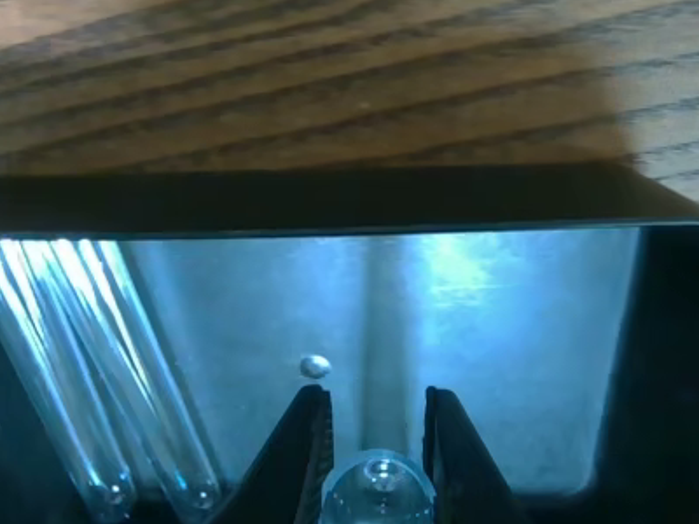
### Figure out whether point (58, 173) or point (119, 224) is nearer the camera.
I'd say point (119, 224).

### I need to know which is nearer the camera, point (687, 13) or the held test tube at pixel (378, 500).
Closer: the held test tube at pixel (378, 500)

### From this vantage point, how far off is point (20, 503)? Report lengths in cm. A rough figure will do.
Maybe 16 cm.

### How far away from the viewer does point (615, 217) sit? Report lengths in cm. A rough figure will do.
Somewhere near 8 cm.

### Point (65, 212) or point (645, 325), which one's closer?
It looks like point (65, 212) is nearer.

